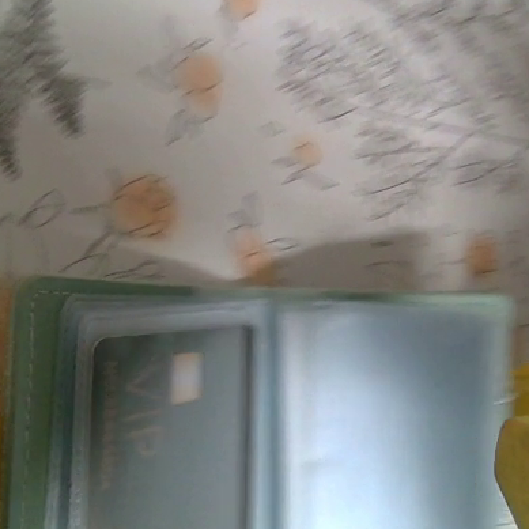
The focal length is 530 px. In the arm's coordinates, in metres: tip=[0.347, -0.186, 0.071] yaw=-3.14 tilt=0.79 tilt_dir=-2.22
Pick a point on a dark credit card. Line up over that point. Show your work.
Dark credit card: at (165, 461)
Going straight down, the gripper lands at: (181, 406)
Gap right in the image ≈ -0.004 m
Gap up in the image ≈ -0.013 m
Image right, in the arm's axes = (cos(yaw), sin(yaw)) = (cos(-3.14), sin(-3.14)) = (-1.000, -0.002)
Image up, in the arm's axes = (-sin(yaw), cos(yaw)) = (0.002, -1.000)
Move = gap right × image right + gap up × image up = -0.004 × (-1.000, -0.002) + (-0.013) × (0.002, -1.000) = (0.004, 0.013) m
New position = tip + move = (0.347, -0.186) + (0.004, 0.013) = (0.351, -0.173) m
Length of the move = √(0.004² + 0.013²) = 0.014 m
Already lined up (within 0.02 m)? 0.014 < 0.02, so yes
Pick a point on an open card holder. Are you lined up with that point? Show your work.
Open card holder: at (369, 434)
Going straight down, the gripper lands at: (181, 406)
Gap right in the image ≈ 0.061 m
Gap up in the image ≈ -0.014 m
Image right, in the arm's axes = (cos(yaw), sin(yaw)) = (cos(-3.14), sin(-3.14)) = (-1.000, -0.002)
Image up, in the arm's axes = (-sin(yaw), cos(yaw)) = (0.002, -1.000)
Move = gap right × image right + gap up × image up = 0.061 × (-1.000, -0.002) + (-0.014) × (0.002, -1.000) = (-0.061, 0.014) m
New position = tip + move = (0.347, -0.186) + (-0.061, 0.014) = (0.286, -0.172) m
Length of the move = √((-0.061)² + 0.014²) = 0.063 m
Lined up (within 0.02 m)? 0.063 ≥ 0.02, so no
